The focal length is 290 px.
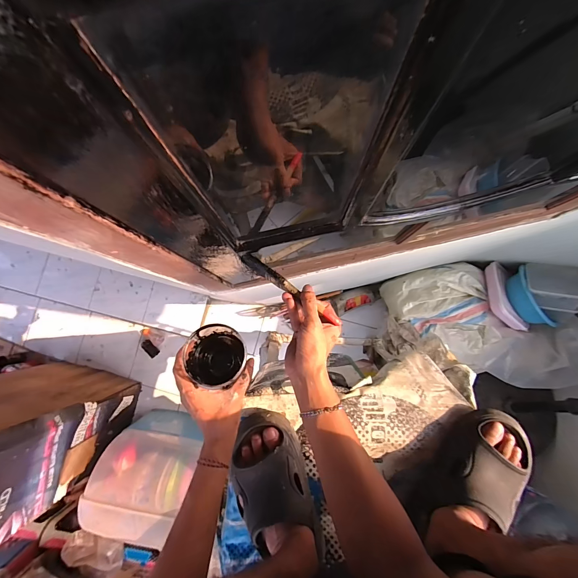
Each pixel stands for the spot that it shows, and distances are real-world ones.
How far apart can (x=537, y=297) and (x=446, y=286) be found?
0.965ft

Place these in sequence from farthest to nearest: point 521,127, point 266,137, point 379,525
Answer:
1. point 521,127
2. point 266,137
3. point 379,525

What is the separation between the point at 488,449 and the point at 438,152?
1.28m

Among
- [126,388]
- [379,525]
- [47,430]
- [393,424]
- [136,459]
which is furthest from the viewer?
[126,388]

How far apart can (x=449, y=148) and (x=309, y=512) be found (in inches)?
56.59

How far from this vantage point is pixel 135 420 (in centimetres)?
151.8

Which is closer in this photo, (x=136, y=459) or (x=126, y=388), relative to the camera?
(x=136, y=459)

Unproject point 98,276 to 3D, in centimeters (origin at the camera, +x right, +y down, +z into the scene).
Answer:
(-100.7, -6.4, 155.1)

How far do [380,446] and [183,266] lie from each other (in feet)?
1.46

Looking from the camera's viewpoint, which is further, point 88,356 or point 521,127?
point 88,356

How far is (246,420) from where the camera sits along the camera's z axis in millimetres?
494

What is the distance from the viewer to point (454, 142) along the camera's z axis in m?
1.26

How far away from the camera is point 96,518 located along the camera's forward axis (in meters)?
1.02

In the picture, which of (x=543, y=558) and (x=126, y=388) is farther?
(x=126, y=388)

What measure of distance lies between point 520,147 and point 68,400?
1.97m

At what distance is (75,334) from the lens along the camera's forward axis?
1.57 m

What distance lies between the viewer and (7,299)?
1616 millimetres

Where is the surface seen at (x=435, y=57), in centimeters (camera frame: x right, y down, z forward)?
(62.0, -98.4, 124.4)

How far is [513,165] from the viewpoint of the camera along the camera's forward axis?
1.11 m

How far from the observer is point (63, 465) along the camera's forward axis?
3.518ft

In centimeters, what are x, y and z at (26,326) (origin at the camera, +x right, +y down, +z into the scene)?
(-143.3, 20.5, 159.8)

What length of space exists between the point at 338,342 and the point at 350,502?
98.8 cm

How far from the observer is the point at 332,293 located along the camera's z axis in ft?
4.81
